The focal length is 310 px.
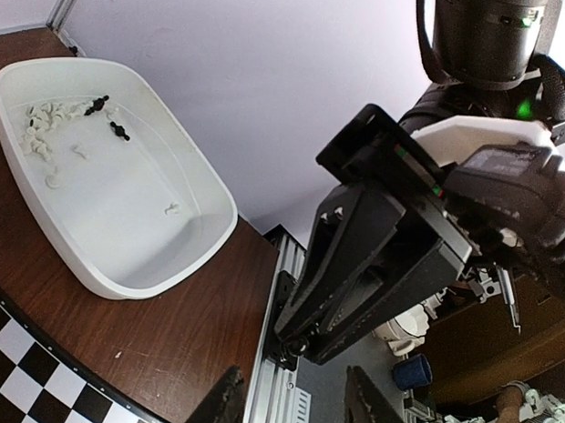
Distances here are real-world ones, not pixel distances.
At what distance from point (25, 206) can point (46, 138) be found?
0.113 metres

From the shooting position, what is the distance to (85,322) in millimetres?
270

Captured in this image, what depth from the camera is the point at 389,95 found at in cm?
51.4

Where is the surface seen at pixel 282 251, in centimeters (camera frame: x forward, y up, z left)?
(64.8, -8.5, -0.1)

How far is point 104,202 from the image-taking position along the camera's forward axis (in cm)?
37.1

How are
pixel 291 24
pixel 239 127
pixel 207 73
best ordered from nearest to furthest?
pixel 291 24 → pixel 207 73 → pixel 239 127

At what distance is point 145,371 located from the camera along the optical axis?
0.950ft

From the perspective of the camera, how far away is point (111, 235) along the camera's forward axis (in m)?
0.354

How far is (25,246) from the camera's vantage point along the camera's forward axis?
255 millimetres

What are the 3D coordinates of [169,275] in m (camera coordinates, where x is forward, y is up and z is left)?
(0.323, -0.071, 0.127)

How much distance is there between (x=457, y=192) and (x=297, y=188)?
1.836ft

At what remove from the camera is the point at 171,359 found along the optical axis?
1.063 ft

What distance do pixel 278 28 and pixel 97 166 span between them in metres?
0.374

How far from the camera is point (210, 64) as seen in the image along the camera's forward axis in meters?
0.517

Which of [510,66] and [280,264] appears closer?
[510,66]

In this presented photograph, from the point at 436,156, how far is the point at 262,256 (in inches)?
19.33

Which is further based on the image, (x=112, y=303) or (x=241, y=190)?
(x=241, y=190)

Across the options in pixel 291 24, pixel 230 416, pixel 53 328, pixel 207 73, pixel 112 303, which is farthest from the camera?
pixel 207 73

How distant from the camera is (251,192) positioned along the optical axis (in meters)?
0.653

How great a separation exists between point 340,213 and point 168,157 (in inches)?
16.37

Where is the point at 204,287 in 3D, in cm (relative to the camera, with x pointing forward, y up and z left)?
(43.5, -11.1, 11.6)

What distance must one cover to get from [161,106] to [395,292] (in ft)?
1.545

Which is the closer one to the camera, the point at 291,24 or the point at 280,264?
the point at 291,24
